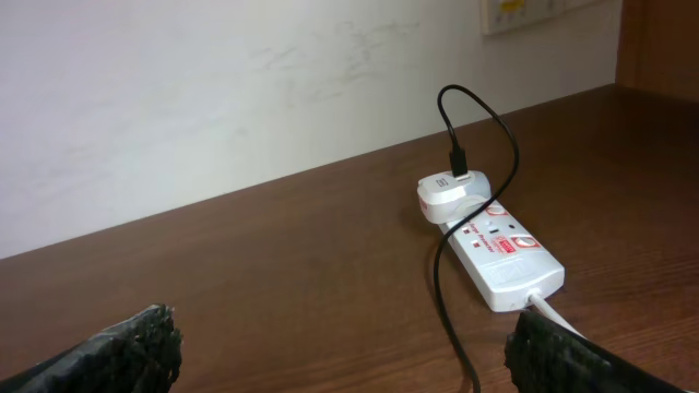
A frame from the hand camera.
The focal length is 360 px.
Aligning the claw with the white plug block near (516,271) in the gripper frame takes 14 centimetres right and 10 centimetres down.
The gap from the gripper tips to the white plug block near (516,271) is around 24 centimetres.
